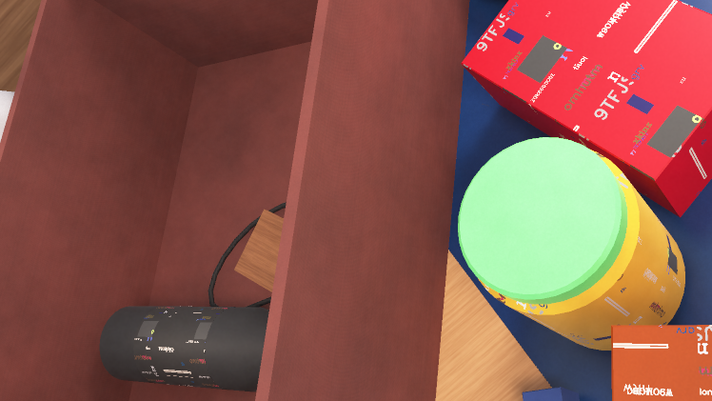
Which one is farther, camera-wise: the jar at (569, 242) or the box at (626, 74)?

the box

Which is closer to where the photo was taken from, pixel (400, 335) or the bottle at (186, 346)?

pixel (400, 335)

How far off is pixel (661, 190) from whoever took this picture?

about 41.3cm

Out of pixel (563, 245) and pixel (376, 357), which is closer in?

pixel (563, 245)

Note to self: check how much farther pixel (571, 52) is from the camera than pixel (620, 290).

about 9.4cm

